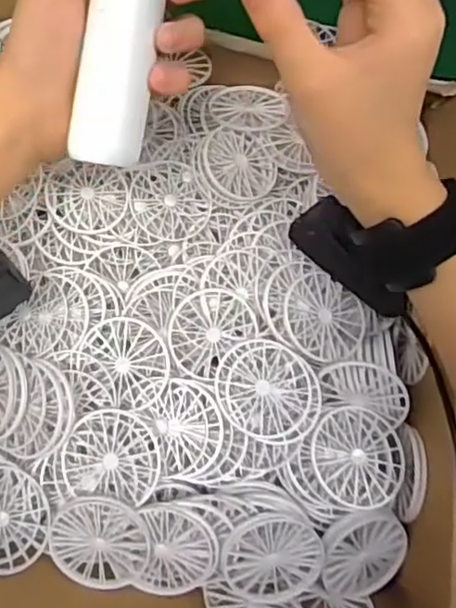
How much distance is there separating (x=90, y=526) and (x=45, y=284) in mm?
128

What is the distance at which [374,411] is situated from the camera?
0.379 metres

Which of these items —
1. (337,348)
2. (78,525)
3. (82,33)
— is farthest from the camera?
(337,348)

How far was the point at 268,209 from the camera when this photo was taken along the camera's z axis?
1.286ft

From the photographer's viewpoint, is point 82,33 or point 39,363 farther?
point 39,363

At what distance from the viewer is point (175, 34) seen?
267 millimetres

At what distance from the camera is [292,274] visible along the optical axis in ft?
1.250

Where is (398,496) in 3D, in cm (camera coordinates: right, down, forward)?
(8.6, 9.9, 38.6)

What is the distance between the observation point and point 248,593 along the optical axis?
36.2 centimetres

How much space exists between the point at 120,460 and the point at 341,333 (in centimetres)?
14.5

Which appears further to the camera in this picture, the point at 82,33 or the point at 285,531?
the point at 285,531

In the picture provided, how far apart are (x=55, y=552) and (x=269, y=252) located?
200 millimetres

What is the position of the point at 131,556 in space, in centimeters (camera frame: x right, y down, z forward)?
(-5.4, 12.7, 34.3)

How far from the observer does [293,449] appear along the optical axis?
366 millimetres

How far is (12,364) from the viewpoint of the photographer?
12.96 inches

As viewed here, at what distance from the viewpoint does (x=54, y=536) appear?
1.088 feet

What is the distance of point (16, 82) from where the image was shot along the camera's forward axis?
9.92 inches

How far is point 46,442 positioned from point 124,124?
172 mm

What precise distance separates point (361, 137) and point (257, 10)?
0.235 ft

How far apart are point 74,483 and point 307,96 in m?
0.225

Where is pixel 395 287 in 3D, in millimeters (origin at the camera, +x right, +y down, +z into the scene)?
(78, -12, 329)

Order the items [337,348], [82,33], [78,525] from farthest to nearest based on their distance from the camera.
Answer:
1. [337,348]
2. [78,525]
3. [82,33]
